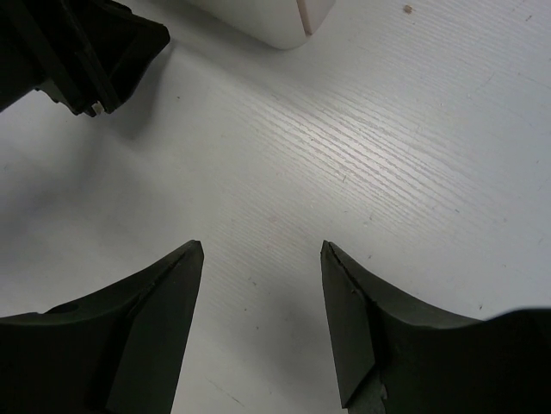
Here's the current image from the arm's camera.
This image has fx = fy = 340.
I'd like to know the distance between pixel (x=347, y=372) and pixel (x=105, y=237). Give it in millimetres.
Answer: 262 millimetres
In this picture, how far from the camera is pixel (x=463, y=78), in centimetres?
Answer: 23.2 centimetres
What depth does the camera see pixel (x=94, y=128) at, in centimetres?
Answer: 29.7 centimetres
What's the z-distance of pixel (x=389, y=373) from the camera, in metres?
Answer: 0.065 metres
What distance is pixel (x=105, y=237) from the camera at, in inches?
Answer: 11.7 inches
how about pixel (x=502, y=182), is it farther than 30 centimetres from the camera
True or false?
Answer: false
